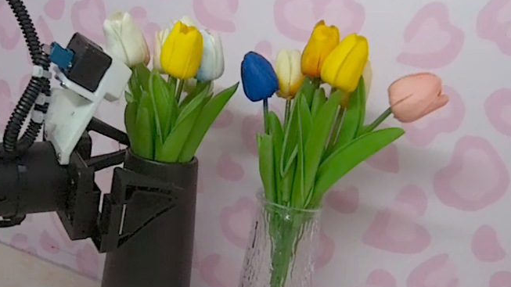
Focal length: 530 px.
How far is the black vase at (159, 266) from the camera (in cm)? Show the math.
Physical size ~ 8.7 cm
Edge pixels: (105, 259), (191, 271)
Size in the image = sqrt((191 - 105)**2 + (271 - 259)**2) = 87 px
Depth = focal length * physical size / size in the image = 530 * 8.7 / 87 = 53.0 cm
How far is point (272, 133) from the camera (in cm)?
48.4
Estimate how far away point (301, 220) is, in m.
0.48
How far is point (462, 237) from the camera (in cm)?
55.8
